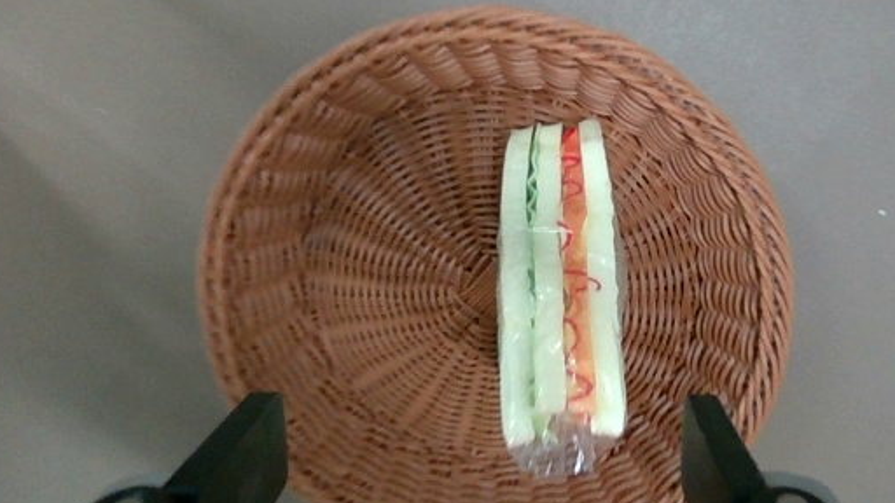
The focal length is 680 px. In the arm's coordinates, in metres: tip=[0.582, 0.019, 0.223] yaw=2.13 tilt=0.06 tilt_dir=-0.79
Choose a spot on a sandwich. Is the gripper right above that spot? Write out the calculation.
Sandwich: at (565, 283)
Going straight down, the gripper lands at: (525, 257)
Gap right in the picture ≈ 0.017 m
Gap up in the picture ≈ -0.008 m
Picture right, in the arm's axes = (cos(yaw), sin(yaw)) = (cos(2.13), sin(2.13)) = (-0.531, 0.848)
Picture up, in the arm's axes = (-sin(yaw), cos(yaw)) = (-0.848, -0.531)
Move = gap right * picture right + gap up * picture up = 0.017 * (-0.531, 0.848) + (-0.008) * (-0.848, -0.531) = (-0.002, 0.019) m
Goal = tip + move = (0.582, 0.019) + (-0.002, 0.019) = (0.580, 0.038) m
Length of the move = sqrt((-0.002)^2 + 0.019^2) = 0.019 m
Lined up (within 0.02 m)? 0.019 < 0.02, so yes
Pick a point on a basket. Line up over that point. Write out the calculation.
Basket: at (326, 283)
Going straight down, the gripper lands at: (525, 257)
Gap right in the picture ≈ -0.117 m
Gap up in the picture ≈ -0.038 m
Picture right, in the arm's axes = (cos(yaw), sin(yaw)) = (cos(2.13), sin(2.13)) = (-0.531, 0.848)
Picture up, in the arm's axes = (-sin(yaw), cos(yaw)) = (-0.848, -0.531)
Move = gap right * picture right + gap up * picture up = -0.117 * (-0.531, 0.848) + (-0.038) * (-0.848, -0.531) = (0.094, -0.079) m
Goal = tip + move = (0.582, 0.019) + (0.094, -0.079) = (0.676, -0.060) m
Length of the move = sqrt(0.094^2 + (-0.079)^2) = 0.123 m
Lined up already (within 0.02 m)? 0.123 >= 0.02, so no
